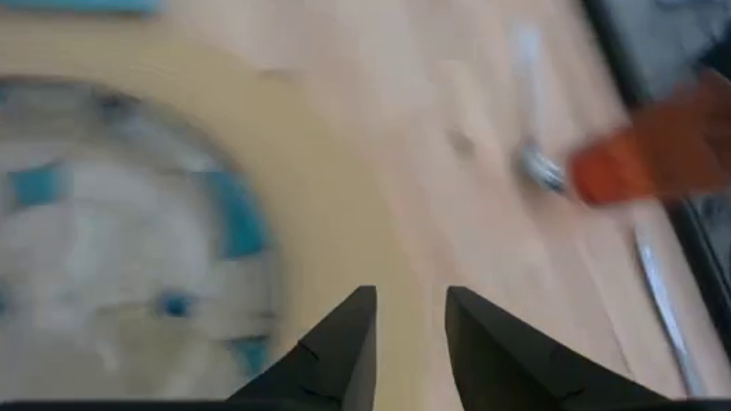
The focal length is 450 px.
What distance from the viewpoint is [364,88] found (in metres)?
0.337

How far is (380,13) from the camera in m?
0.362

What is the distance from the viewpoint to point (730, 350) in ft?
1.459

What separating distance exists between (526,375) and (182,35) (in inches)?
11.48

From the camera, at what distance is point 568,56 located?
45.2 centimetres

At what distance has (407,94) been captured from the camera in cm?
35.3

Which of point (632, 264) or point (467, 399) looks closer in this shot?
point (467, 399)

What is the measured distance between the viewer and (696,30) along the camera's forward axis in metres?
2.274

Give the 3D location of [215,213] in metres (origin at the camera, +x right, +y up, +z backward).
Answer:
(-0.082, -0.004, -0.249)

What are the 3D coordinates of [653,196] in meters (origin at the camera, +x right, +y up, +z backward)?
(0.227, 0.007, -0.354)

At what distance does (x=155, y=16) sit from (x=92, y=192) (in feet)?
0.392

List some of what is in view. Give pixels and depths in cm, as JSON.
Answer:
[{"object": "plate", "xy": [71, 236], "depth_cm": 22.6}]

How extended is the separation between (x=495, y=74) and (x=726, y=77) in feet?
7.630

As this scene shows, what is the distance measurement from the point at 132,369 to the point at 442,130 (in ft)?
0.869

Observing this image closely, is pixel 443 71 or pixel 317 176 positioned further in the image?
pixel 443 71

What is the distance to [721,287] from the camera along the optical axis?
44.4cm

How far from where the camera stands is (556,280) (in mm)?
373

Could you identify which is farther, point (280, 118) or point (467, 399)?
point (280, 118)
